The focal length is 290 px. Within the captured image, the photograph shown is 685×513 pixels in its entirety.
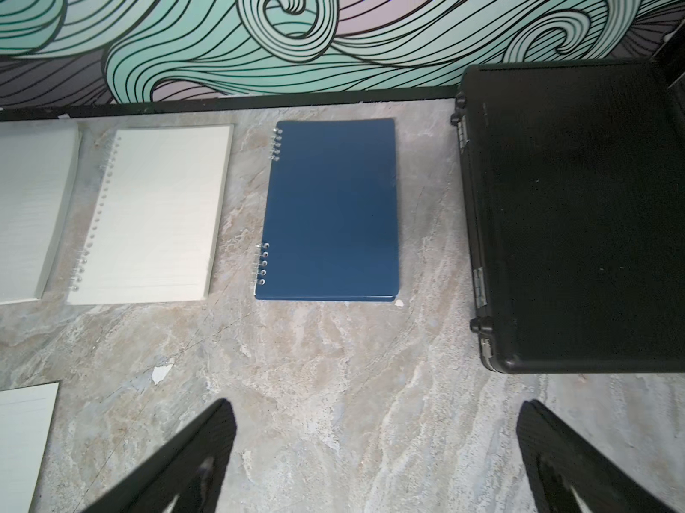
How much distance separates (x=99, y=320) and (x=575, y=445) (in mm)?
410

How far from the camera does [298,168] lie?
35.8 cm

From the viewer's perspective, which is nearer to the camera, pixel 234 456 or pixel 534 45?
pixel 234 456

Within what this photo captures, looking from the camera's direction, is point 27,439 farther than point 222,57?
No

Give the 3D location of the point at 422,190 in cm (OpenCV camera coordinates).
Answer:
(9.7, -7.3, 33.6)

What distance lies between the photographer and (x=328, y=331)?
0.302m

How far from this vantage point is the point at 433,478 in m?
0.253

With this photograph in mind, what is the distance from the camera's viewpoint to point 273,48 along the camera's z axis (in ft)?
1.241

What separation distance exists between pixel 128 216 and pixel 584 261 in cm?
47.9

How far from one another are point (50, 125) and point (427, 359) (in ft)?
1.831

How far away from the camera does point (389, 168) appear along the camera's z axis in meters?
0.346

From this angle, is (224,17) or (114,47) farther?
(114,47)

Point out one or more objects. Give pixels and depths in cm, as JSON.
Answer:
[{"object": "flat black hard case", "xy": [598, 213], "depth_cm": 23.8}, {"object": "small paper scrap", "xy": [161, 373], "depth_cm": 30.8}]

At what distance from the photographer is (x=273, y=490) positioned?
0.266 metres

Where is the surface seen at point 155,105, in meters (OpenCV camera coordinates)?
(-0.272, -0.207, 0.451)

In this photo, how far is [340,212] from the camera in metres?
0.337

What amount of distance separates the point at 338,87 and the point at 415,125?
13.1cm

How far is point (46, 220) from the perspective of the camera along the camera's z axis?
0.374 m
